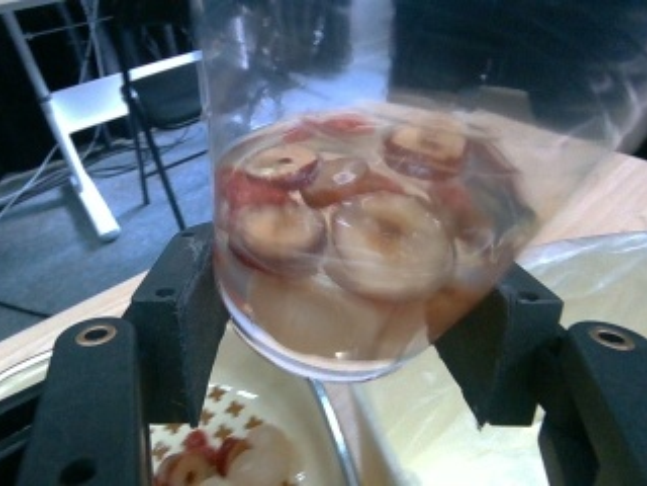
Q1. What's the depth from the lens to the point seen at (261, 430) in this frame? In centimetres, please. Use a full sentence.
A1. The point seen at (261, 430) lies at roughly 15.8 centimetres from the camera.

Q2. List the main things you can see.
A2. A clear cup of sliced fruit in liquid held by a black gripper, a patterned dish with more food, a table, a pale plastic liner, and cables on the floor.

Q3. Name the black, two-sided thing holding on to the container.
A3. A robot gripper

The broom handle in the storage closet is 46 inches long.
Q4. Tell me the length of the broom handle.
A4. The broom handle is 46 inches long.

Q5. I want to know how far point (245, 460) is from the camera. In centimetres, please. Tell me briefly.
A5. Point (245, 460) appears at a camera distance of 15.0 centimetres.

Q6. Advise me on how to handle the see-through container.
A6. Grip it gently and keep it level unless you mean to pour, so that it isn't crushed and the liquid doesn't spill.

